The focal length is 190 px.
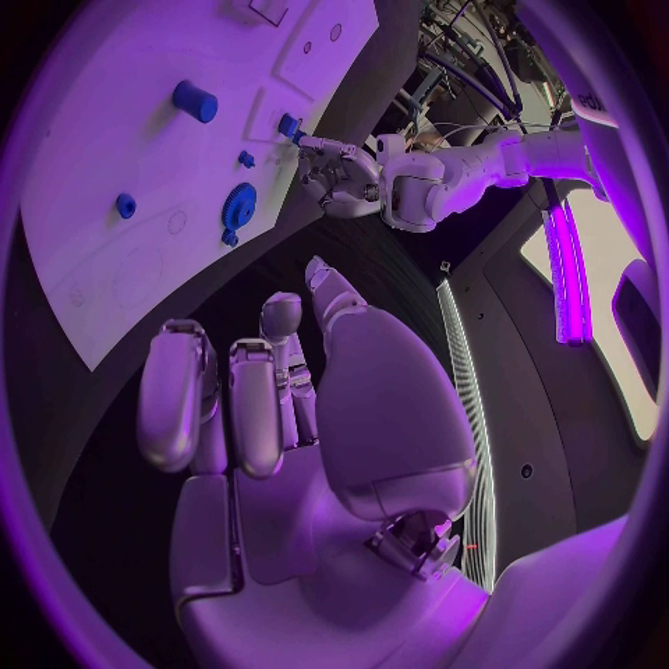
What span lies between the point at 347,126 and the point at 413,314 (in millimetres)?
1767

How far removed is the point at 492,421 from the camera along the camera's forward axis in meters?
1.15

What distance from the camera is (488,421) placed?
1.18 meters

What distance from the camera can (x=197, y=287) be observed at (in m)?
0.27

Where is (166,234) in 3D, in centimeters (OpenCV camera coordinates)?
(-16.9, -8.3, 14.2)

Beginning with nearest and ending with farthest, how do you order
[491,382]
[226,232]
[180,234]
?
[180,234], [226,232], [491,382]

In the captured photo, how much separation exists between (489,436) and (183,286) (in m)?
1.89

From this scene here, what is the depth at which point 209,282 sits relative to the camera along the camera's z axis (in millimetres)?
294

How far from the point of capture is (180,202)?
13.6cm

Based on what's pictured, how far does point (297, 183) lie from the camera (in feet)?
1.19

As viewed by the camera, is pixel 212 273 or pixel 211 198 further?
pixel 212 273

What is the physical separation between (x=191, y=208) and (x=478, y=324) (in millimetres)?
2487

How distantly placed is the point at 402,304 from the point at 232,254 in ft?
5.81

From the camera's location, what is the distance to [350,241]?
1734 mm

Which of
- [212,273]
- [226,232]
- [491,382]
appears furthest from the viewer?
[491,382]

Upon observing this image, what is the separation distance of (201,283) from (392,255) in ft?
7.39

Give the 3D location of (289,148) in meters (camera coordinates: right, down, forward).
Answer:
(-0.063, -0.236, 0.240)

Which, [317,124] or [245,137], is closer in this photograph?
[245,137]

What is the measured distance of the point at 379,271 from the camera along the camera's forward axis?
1819 mm

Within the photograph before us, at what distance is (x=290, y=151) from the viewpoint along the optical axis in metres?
0.25

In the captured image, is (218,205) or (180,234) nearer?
(180,234)

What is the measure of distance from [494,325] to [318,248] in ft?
6.30

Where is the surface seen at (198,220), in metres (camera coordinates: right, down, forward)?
(-0.154, -0.108, 0.177)
